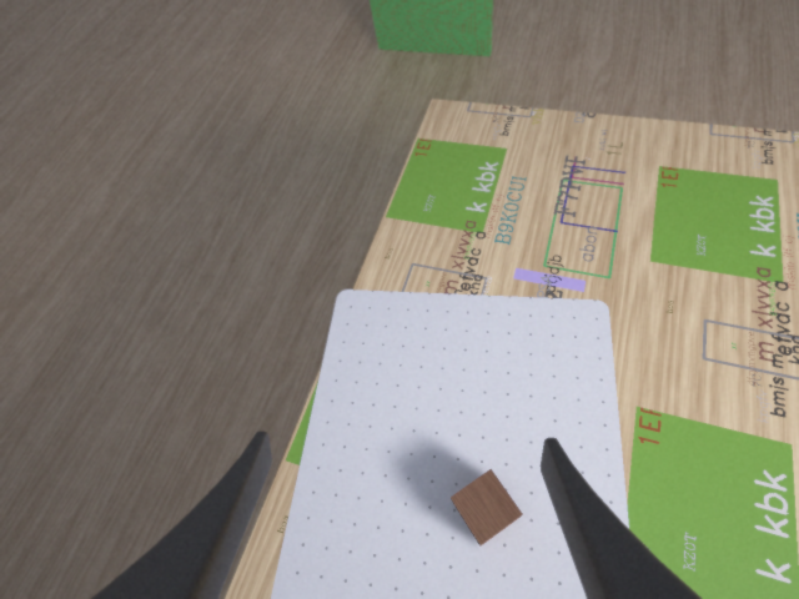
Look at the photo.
- tool tip to the surface at (493, 421): 31.9 cm
- forward reach from fingertips to the block: 16.8 cm
- the block left/right from fingers: 6.0 cm right
- the surface at (698, 512) lateral offset from jaws: 22.6 cm right
- approach-axis distance from the jaw tips to the surface at (698, 512): 18.0 cm
- alignment offset from the tool axis to the surface at (794, 545): 28.5 cm right, then 22.2 cm down
- Cam-frame end effector up/down to face the block: Down
